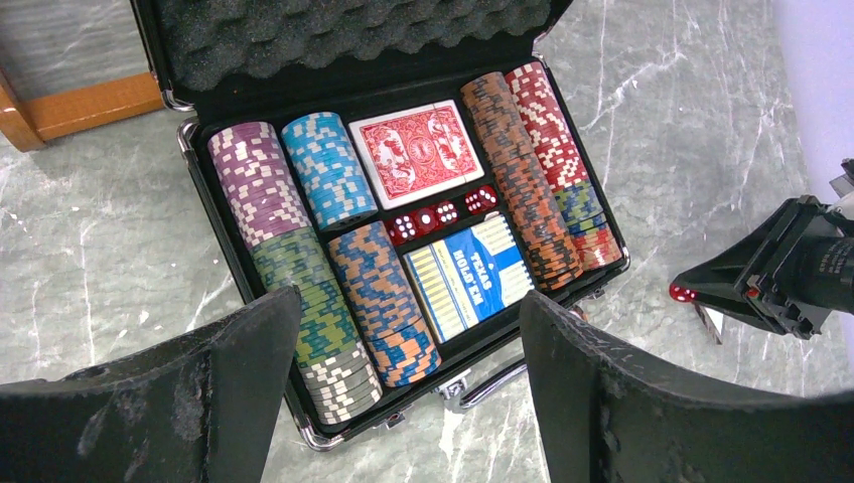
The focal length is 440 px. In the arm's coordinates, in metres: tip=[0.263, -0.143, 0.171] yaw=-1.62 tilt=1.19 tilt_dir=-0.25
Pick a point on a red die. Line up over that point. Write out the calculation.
Red die: pixel (481, 198)
Where the gripper would land: (327, 318)
Error right in the picture ≈ 0.115 m
Error up in the picture ≈ 0.097 m
Picture right, in the arm's axes = (cos(yaw), sin(yaw)) = (cos(-1.62), sin(-1.62)) = (-0.049, -0.999)
Picture up, in the arm's axes = (-sin(yaw), cos(yaw)) = (0.999, -0.049)
Move = error right × picture right + error up × picture up = 0.115 × (-0.049, -0.999) + 0.097 × (0.999, -0.049) = (0.091, -0.120) m
New position = tip + move = (0.263, -0.143) + (0.091, -0.120) = (0.354, -0.263) m
Length of the move = √(0.091² + (-0.120)²) = 0.151 m
Lined up already (within 0.02 m)? 0.151 ≥ 0.02, so no
